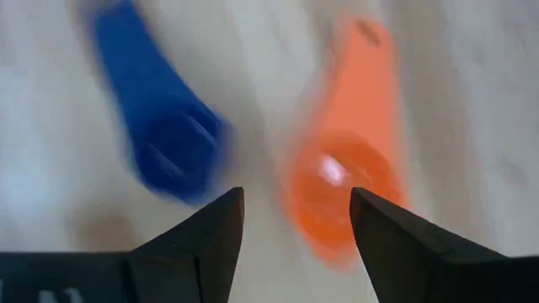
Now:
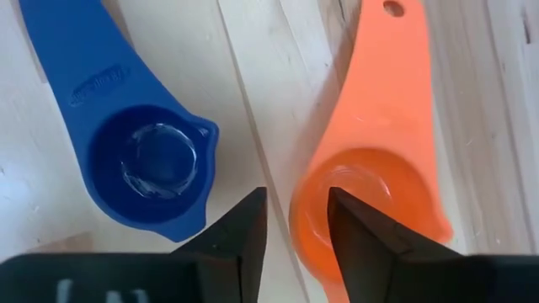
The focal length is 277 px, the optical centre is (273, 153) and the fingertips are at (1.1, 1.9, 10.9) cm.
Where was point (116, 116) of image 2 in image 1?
[156, 112]
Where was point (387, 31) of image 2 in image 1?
[368, 57]
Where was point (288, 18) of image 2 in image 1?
[288, 40]
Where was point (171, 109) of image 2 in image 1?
[196, 108]
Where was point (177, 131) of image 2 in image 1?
[198, 125]
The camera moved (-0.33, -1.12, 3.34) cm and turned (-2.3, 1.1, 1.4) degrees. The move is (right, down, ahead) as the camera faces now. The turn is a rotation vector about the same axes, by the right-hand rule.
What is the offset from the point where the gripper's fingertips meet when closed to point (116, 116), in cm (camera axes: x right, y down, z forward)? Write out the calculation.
Match in image 1: (156, 112)
Lens distortion: small
Corrected for the turn = (156, 112) rotated by (2.3, -1.1, -1.4) degrees = (148, 103)
Parallax in x = 148 - 116 = 32 px
Pixels from centre = 148 - 273 = -125 px
Depth = (focal length * move right - pixels from centre * move ahead) / parallax = (277 * (-0.33) - (-125) * 3.34) / 32 = (-91.41 - (-417.5)) / 32 = 326.09 / 32 = 10.2 cm
Right of the camera = (x - centre x) * depth / focal length = (116 - 273) * 10.2 / 277 = -5.8 cm
Down from the camera = (y - centre y) * depth / focal length = (116 - 153) * 10.2 / 277 = -1.4 cm
Offset = (right, down, depth) - fingertips = (-5.8, -1.4, 10.2) - (1.1, 1.9, 10.9) = (-6.9, -3.3, -0.7) cm
Between the fingers? no
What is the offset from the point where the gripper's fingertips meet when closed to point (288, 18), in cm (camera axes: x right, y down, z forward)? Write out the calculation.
Match in image 1: (288, 40)
Lens distortion: small, but the parallax is too slight for a reliable depth
Depth by eye ~ 12.6 cm
Right of the camera = (x - centre x) * depth / focal length = (288 - 273) * 12.6 / 277 = 0.7 cm
Down from the camera = (y - centre y) * depth / focal length = (18 - 153) * 12.6 / 277 = -6.1 cm
Offset = (right, down, depth) - fingertips = (0.7, -6.1, 12.6) - (1.1, 1.9, 10.9) = (-0.4, -8.0, 1.7) cm
Between the fingers? no
